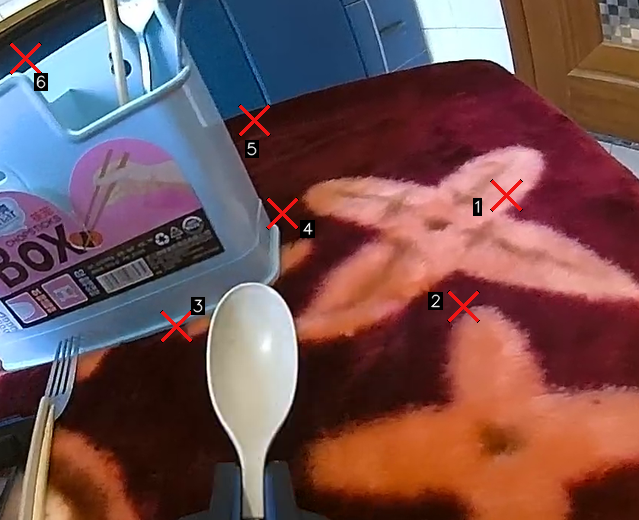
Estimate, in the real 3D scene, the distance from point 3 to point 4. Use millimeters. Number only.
91
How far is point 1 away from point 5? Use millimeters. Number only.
266
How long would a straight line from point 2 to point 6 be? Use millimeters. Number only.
726
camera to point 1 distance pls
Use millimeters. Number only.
218
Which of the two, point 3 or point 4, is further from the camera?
point 4
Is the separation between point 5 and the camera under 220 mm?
No.
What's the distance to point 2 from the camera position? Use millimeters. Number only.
166
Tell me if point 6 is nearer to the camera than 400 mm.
No.
